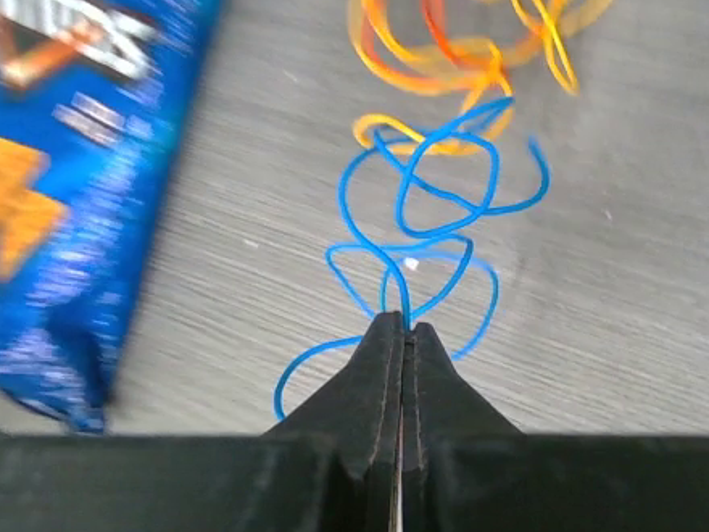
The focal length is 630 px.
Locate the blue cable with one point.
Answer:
[429, 210]

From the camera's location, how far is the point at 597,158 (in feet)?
0.733

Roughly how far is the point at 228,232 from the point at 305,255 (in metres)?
0.043

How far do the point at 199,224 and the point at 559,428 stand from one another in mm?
189

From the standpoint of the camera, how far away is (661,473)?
3.2 cm

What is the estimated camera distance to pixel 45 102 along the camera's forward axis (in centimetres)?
30.9

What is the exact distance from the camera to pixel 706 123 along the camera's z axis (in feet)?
0.672

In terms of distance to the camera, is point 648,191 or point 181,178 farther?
point 181,178

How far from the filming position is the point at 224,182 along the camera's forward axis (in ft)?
0.986

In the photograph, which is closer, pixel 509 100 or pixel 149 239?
pixel 509 100

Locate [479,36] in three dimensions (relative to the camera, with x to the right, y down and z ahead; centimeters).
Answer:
(4.8, -8.8, 23.6)

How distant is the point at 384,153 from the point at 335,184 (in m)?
0.026

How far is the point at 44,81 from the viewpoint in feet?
1.008

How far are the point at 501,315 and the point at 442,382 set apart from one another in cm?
15.6

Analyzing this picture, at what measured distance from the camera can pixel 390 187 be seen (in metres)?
0.263

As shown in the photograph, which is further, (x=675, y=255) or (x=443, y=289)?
(x=443, y=289)

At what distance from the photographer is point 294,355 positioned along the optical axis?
0.981ft

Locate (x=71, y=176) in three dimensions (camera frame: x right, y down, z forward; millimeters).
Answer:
(-131, -42, 304)
